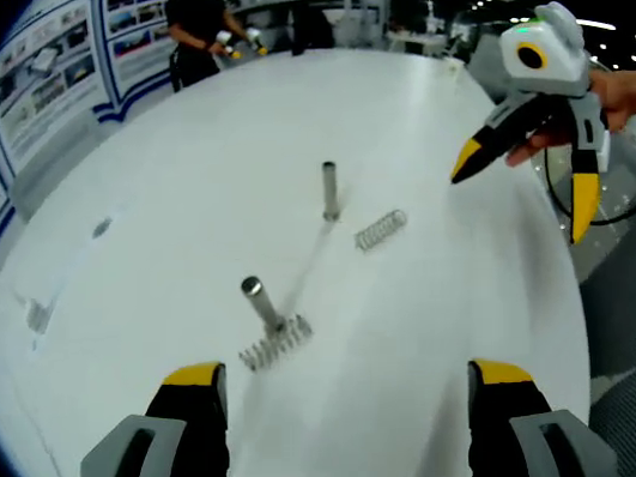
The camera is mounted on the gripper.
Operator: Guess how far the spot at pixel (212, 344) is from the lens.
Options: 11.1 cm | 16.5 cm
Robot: 16.5 cm
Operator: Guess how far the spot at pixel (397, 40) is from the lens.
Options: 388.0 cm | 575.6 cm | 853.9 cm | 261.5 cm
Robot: 388.0 cm
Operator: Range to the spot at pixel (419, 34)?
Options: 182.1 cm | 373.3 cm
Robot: 373.3 cm
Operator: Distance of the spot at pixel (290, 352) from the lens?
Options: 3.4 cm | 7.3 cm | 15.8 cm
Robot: 15.8 cm
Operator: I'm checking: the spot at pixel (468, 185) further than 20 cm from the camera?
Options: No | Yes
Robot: Yes
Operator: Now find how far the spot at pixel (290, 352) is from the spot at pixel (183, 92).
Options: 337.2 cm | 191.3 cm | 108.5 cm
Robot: 108.5 cm
